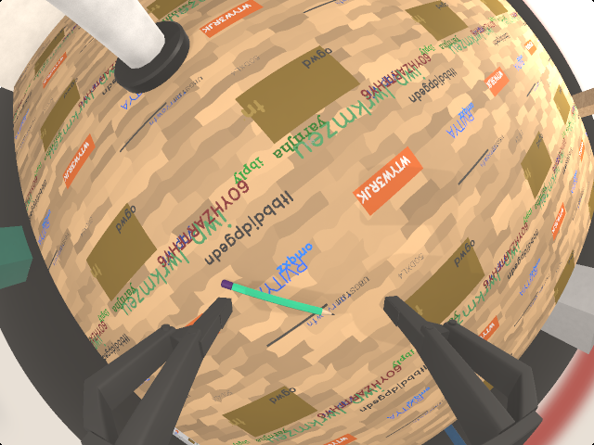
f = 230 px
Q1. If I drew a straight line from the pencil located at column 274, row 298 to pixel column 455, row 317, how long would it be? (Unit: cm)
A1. About 19.5 cm.

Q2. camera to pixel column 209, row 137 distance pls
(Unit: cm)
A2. That's 17.9 cm.

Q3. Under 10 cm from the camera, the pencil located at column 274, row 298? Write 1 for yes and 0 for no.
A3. 0

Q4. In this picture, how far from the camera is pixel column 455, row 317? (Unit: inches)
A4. It's 7.6 in away.

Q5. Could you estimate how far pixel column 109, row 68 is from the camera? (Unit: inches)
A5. Depth: 6.7 in.

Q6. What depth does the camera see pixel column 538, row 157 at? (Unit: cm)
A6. Estimated at 18.7 cm.

